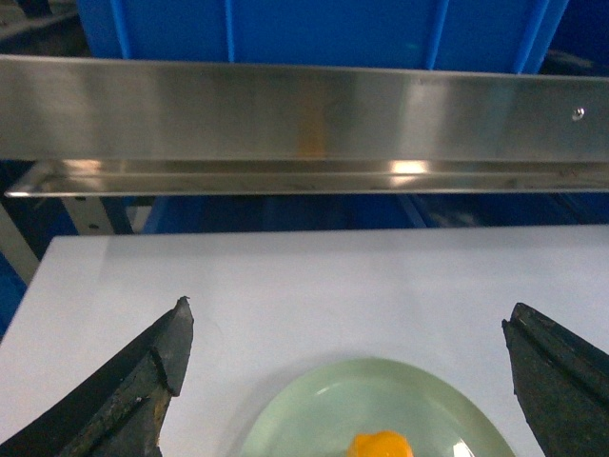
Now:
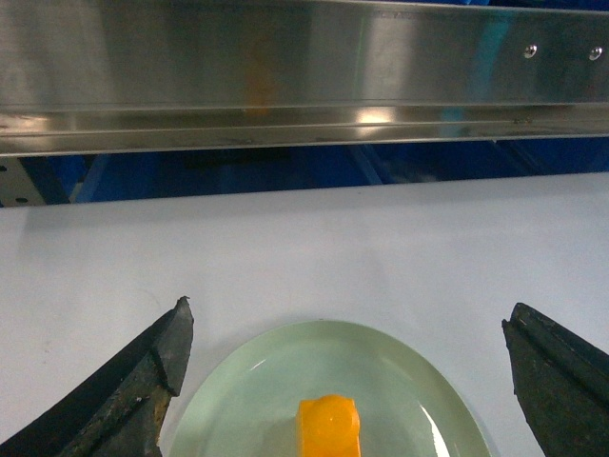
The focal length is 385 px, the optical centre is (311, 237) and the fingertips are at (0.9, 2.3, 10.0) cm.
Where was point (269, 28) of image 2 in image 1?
[316, 93]
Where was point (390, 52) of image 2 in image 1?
[435, 114]
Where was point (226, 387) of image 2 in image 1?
[282, 418]
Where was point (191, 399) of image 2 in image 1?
[251, 429]
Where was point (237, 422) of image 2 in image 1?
[292, 452]
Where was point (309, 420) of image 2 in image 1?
[365, 453]
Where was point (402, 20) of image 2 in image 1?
[447, 87]
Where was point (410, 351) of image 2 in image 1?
[455, 392]
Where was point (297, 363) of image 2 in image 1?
[348, 398]
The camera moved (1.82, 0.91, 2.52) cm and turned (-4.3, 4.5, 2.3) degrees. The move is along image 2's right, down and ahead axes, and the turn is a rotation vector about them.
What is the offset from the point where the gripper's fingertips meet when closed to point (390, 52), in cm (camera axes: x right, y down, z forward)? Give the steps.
Match in image 1: (435, 114)
Lens distortion: small
With the camera's turn undone = (435, 114) rotated by (4.3, -4.5, -2.3) degrees = (400, 80)
Shift in y = 80 − 52 = 28 px
Pixels from centre = 80 − 237 = -157 px
Depth = (focal length × move down − pixels from centre × move ahead) ÷ shift = (385 × 0.91 − (-157) × 2.52) ÷ 28 = (350.35 − (-395.64)) ÷ 28 = 745.99 ÷ 28 = 26.6 cm
Right of the camera = (x − centre x) × depth ÷ focal length = (390 − 311) × 26.6 ÷ 385 = 5.5 cm
Down from the camera = (y − centre y) × depth ÷ focal length = (52 − 237) × 26.6 ÷ 385 = -12.8 cm
From the fingertips = (right, down, depth) − fingertips = (5.5, -12.8, 26.6) − (0.9, 2.3, 10.0) = (4.6, -15.1, 16.6) cm
Between the fingers? no
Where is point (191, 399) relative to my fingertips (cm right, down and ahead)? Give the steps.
Match in image 1: (251, 429)
Lens distortion: small
With the camera's turn undone = (251, 429) rotated by (4.3, -4.5, -2.3) degrees = (229, 399)
Shift in x = 229 − 191 = 38 px
Pixels from centre = 229 − 311 = -82 px
Depth = (focal length × move right − pixels from centre × move ahead) ÷ shift = (385 × 1.82 − (-82) × 2.52) ÷ 38 = (700.7 − (-206.64)) ÷ 38 = 907.34 ÷ 38 = 23.9 cm
Right of the camera = (x − centre x) × depth ÷ focal length = (191 − 311) × 23.9 ÷ 385 = -7.4 cm
Down from the camera = (y − centre y) × depth ÷ focal length = (399 − 237) × 23.9 ÷ 385 = 10.1 cm
From the fingertips = (right, down, depth) − fingertips = (-7.4, 10.1, 23.9) − (0.9, 2.3, 10.0) = (-8.3, 7.8, 13.9) cm
Between the fingers? no
